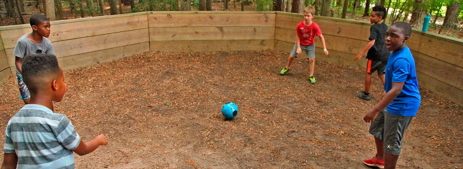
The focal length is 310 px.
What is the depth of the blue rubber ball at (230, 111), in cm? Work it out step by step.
Edge pixels: (230, 102), (230, 119)
True span ≈ 25.0 cm
Span in the image = 119 − 102 = 17 px
Depth = focal length × true span ÷ span in the image = 310 × 25.0 ÷ 17 = 455.9 cm
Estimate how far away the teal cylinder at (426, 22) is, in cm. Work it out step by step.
Edge pixels: (428, 13), (423, 32)
True span ≈ 36.5 cm
Span in the image = √((428 − 423)² + (32 − 13)²) = 20 px
Depth = focal length × true span ÷ span in the image = 310 × 36.5 ÷ 20 = 565.8 cm
